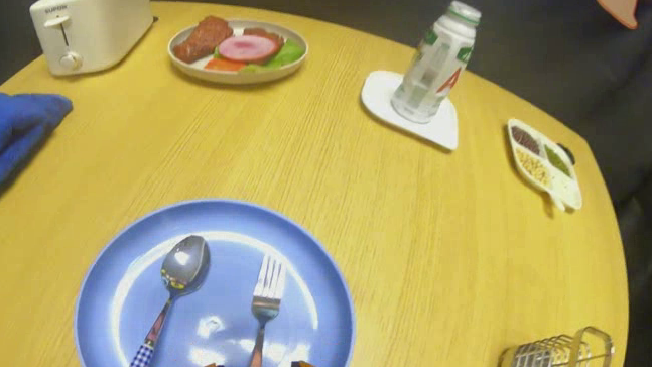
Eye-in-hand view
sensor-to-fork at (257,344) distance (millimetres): 193
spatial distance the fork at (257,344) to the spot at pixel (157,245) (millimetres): 114
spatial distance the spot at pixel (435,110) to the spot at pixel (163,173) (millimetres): 336
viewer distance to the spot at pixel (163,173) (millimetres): 284
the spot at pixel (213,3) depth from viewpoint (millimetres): 597
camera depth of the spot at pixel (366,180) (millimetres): 336
